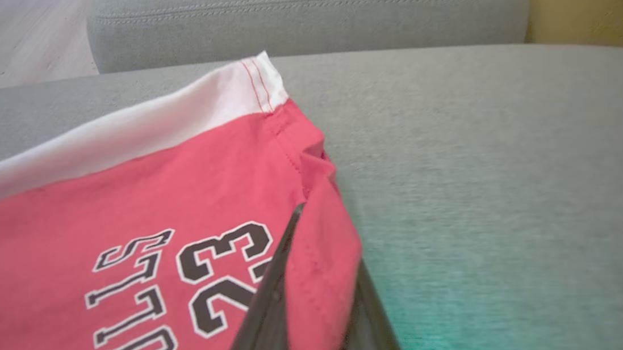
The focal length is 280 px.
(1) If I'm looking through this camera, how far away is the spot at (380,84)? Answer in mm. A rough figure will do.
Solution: ~177mm
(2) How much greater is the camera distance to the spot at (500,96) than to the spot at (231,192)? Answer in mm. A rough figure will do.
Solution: ~45mm
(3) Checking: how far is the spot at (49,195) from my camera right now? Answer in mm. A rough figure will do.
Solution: ~128mm
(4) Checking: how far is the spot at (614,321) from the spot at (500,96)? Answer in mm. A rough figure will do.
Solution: ~124mm
